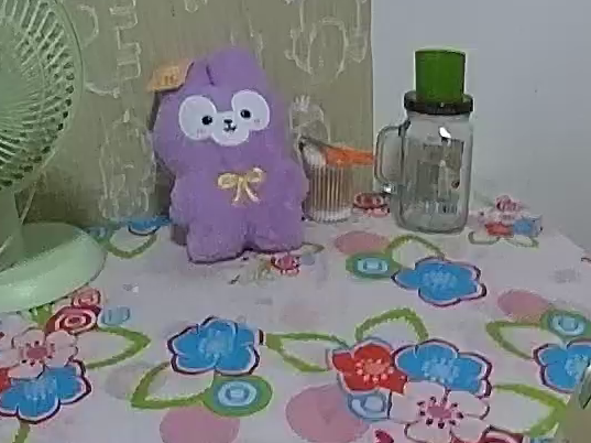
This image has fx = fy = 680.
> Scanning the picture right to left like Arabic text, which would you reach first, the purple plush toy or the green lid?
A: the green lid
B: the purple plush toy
A
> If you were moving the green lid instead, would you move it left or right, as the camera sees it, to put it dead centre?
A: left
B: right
A
